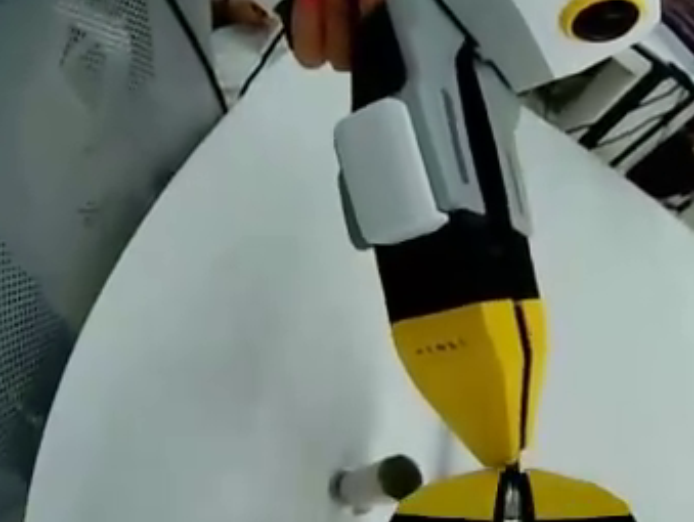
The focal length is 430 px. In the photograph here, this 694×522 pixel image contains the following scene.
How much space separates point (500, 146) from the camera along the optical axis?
13.3cm

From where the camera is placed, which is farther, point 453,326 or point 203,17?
point 203,17

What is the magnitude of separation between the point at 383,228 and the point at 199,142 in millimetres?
246

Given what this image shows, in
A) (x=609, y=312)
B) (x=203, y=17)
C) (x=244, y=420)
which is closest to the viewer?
(x=244, y=420)

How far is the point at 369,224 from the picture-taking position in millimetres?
100

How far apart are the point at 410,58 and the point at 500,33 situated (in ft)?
0.13

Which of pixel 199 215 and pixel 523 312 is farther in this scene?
pixel 199 215

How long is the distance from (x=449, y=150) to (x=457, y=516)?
83 mm

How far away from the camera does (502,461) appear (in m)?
0.10

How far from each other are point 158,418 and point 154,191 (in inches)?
5.70

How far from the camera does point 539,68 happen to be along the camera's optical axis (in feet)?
0.43

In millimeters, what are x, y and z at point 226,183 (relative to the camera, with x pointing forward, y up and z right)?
(283, 51, -84)

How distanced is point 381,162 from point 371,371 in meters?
0.17

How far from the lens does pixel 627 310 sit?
0.36 m

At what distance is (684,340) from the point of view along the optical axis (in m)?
0.38

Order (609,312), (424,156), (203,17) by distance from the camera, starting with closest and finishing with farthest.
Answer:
(424,156), (203,17), (609,312)

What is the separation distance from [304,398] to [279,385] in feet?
0.05

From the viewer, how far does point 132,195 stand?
254 millimetres

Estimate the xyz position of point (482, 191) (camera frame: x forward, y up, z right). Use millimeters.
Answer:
(131, 22, 42)

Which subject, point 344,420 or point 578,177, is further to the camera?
point 578,177

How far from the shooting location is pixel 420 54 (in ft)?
0.32

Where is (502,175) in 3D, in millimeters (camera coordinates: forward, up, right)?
(129, 28, 48)

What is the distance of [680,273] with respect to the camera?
456mm
